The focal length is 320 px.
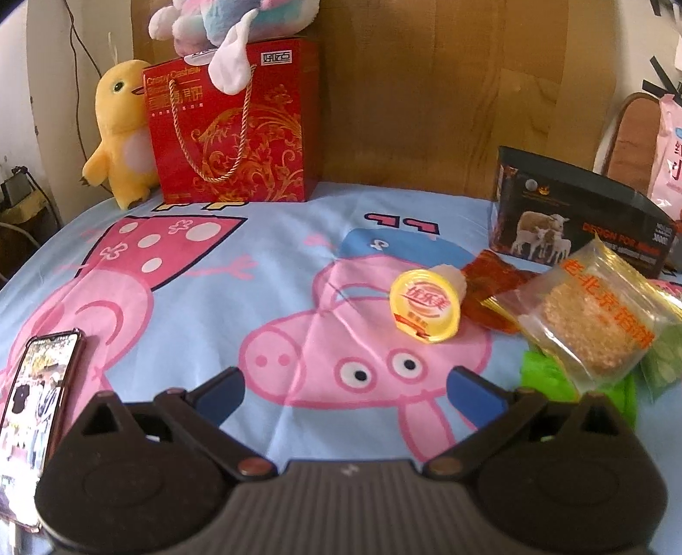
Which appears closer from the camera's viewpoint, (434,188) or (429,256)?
(429,256)

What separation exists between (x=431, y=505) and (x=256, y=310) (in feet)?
0.612

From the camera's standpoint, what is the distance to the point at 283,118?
0.310 m

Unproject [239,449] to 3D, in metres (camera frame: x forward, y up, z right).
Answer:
(0.063, -0.039, -0.024)

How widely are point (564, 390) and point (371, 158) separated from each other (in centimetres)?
37.7

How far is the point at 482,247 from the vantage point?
28.2cm

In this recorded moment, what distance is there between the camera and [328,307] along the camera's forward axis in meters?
0.216

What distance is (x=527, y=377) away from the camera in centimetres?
14.9

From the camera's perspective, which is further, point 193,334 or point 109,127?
point 109,127

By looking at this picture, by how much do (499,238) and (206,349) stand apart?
256 mm

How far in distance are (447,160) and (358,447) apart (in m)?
0.388

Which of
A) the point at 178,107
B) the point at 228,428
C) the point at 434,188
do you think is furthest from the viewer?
the point at 434,188

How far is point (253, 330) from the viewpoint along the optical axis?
0.201 metres

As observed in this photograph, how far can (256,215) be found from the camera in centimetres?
33.7

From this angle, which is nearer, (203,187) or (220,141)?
(220,141)

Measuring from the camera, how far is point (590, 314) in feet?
0.419

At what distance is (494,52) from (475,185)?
195 mm

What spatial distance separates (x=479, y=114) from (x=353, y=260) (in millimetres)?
283

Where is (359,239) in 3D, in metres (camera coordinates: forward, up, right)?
(0.286, 0.034, 0.017)

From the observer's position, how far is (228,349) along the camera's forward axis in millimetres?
188

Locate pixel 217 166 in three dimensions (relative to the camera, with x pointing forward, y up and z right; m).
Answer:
(0.346, 0.132, -0.145)

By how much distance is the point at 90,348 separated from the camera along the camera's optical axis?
18.3cm

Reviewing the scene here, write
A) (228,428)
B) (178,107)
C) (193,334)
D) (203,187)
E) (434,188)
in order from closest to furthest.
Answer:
(228,428)
(193,334)
(178,107)
(203,187)
(434,188)
